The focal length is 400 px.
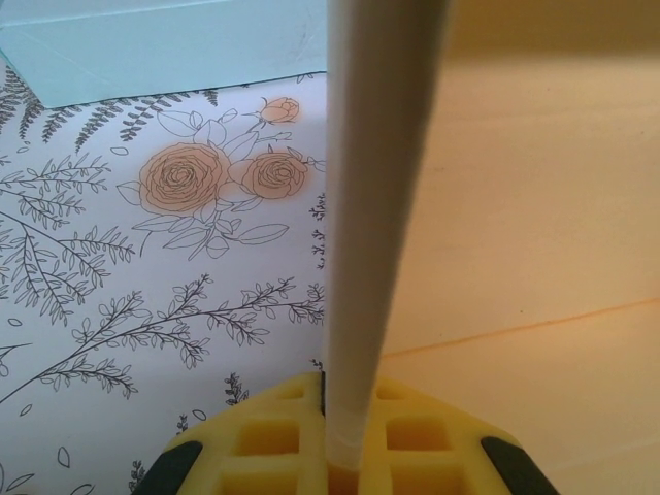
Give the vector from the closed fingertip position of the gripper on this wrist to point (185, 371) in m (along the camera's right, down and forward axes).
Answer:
(-0.053, 0.008, 0.044)

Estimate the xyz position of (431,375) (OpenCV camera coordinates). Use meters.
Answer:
(0.030, 0.040, 0.125)

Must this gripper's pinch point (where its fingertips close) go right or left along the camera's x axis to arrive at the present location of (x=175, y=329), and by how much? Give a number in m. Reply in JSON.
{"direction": "left", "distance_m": 0.059}

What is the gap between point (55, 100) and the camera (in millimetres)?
196

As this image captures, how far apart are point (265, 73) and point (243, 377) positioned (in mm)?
148

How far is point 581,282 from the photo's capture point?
124 millimetres

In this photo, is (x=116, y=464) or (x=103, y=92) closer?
(x=116, y=464)

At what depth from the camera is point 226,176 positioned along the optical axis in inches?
7.01

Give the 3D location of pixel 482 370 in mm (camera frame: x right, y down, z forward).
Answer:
(47, 39, 126)

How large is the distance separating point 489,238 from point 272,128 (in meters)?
0.121

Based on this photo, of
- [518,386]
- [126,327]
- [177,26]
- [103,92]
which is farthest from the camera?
[103,92]

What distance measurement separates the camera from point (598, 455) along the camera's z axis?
11.8 centimetres

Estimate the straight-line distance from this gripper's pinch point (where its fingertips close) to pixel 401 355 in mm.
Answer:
38

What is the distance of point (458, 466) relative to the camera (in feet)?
0.183

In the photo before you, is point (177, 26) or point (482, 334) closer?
point (482, 334)

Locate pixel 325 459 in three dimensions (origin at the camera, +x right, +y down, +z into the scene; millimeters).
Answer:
(-1, 30, 57)

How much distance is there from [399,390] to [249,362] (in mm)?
73

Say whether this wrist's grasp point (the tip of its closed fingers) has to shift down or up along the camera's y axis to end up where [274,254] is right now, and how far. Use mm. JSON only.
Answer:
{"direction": "up", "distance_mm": 32}

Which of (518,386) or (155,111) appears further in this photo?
(155,111)

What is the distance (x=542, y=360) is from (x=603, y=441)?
28 millimetres

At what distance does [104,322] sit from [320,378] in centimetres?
10.1

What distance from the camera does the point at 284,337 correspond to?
14.3 cm

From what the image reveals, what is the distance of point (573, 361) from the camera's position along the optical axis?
0.128 meters

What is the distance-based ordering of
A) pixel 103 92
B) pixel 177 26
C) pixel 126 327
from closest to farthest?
pixel 126 327 < pixel 177 26 < pixel 103 92

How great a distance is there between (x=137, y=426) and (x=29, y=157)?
0.455 feet

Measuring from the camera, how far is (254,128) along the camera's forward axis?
0.192 meters

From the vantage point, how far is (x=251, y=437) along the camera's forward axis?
0.225 ft
